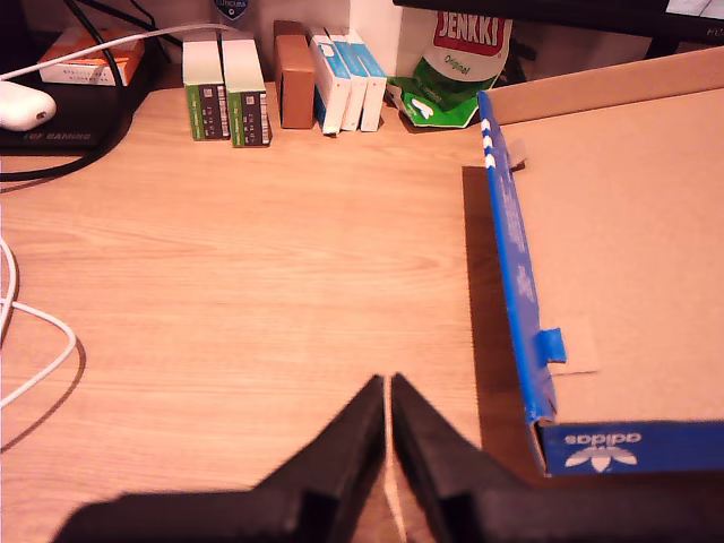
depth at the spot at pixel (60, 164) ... 0.40 m
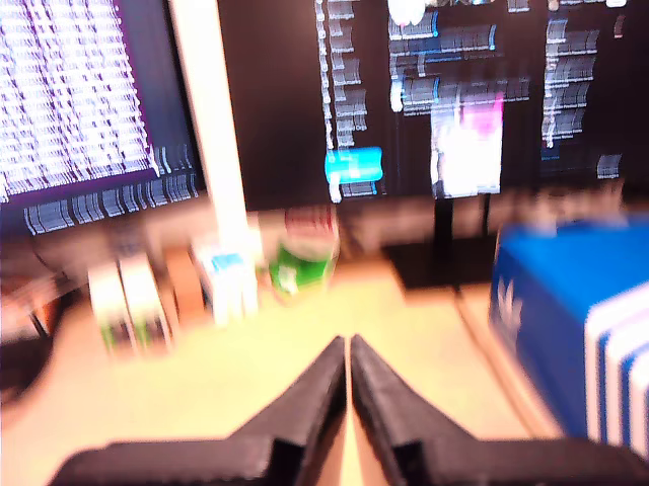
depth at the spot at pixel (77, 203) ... 0.49 m
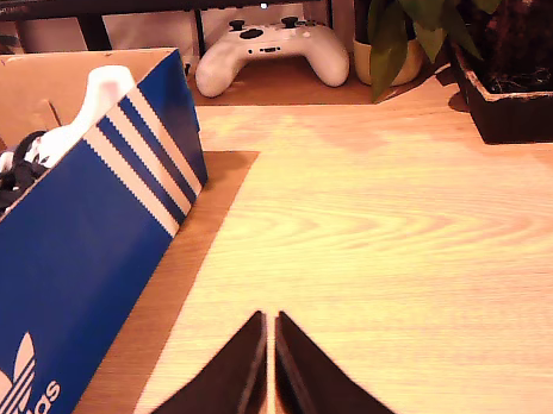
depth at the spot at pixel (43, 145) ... 0.30 m
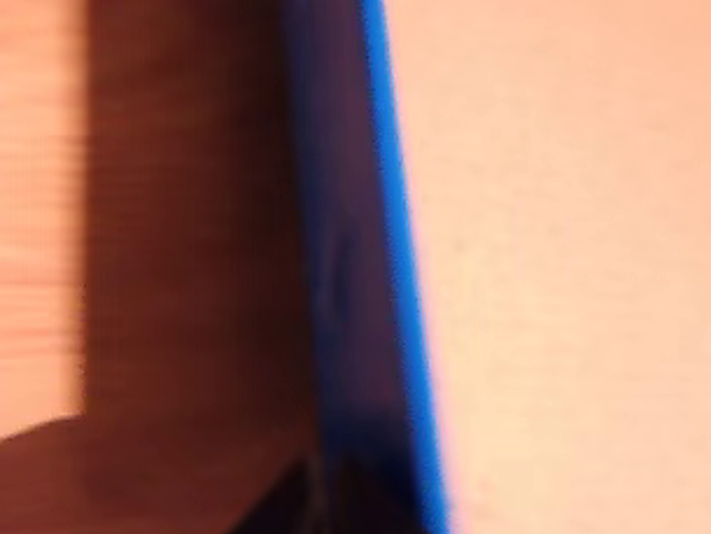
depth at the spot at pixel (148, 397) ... 0.21 m
